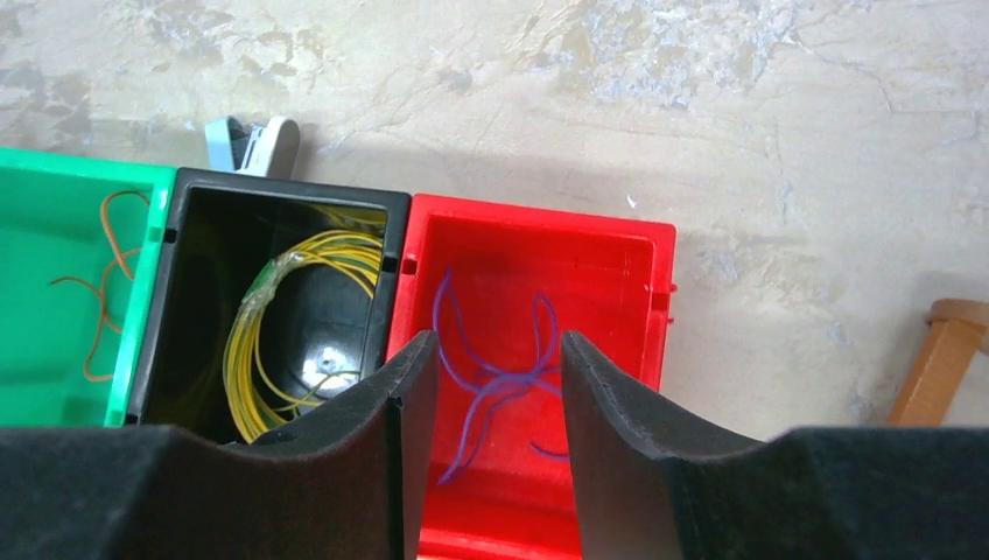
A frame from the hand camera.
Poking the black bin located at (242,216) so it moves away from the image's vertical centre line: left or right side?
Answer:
right
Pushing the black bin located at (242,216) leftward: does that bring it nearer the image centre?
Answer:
no
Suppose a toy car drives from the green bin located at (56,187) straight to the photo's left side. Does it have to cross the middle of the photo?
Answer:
no
